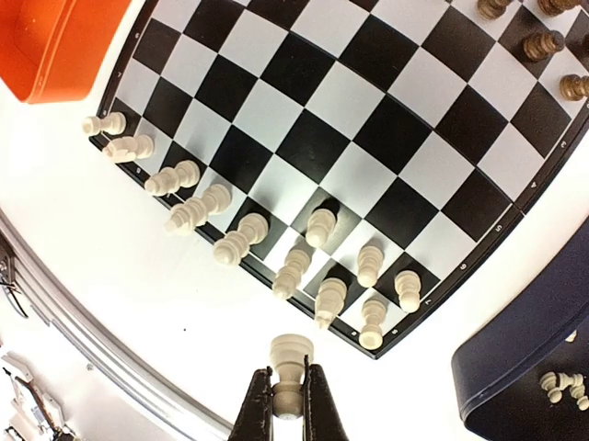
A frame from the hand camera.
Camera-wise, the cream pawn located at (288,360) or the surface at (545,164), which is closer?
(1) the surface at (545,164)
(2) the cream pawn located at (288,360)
2

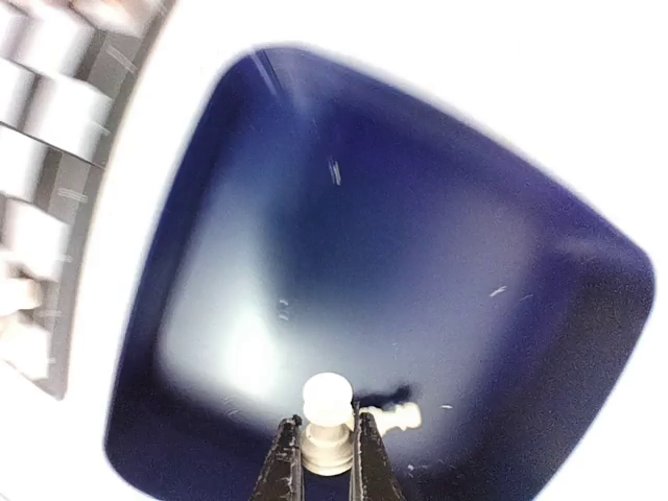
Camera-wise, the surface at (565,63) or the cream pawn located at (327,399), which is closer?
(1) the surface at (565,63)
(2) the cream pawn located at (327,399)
2

